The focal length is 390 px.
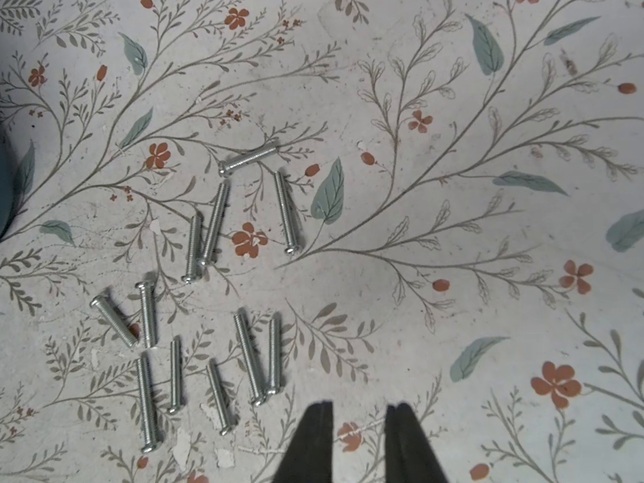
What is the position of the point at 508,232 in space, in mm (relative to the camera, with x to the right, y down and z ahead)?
(93, -5, 185)

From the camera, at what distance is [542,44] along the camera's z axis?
18.7cm

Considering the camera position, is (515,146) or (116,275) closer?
(515,146)

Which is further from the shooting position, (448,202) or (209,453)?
(209,453)

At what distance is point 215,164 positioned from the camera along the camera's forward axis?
23.1 cm

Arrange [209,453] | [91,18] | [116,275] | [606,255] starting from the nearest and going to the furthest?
[606,255] < [209,453] < [116,275] < [91,18]

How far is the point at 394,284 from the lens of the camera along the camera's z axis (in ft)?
0.65

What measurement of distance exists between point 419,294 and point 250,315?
9.0cm

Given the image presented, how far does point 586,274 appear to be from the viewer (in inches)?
6.89

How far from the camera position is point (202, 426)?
220 mm

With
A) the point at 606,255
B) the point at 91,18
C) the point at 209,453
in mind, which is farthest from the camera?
the point at 91,18

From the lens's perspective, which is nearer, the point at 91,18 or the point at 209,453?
the point at 209,453

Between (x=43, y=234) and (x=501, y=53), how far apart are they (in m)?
0.29

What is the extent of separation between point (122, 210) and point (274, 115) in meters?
0.10

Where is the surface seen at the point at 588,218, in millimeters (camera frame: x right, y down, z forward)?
(129, -11, 176)

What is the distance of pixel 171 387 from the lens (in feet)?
0.72

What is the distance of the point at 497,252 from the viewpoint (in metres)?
0.19

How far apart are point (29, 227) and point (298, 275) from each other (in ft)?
0.57

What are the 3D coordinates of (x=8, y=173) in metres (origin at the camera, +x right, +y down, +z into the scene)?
(-0.189, -0.041, 0.257)

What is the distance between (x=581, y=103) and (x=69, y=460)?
1.062ft

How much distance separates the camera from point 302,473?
0.08 metres

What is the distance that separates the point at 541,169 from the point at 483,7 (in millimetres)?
90

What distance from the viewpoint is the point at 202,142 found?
0.23m
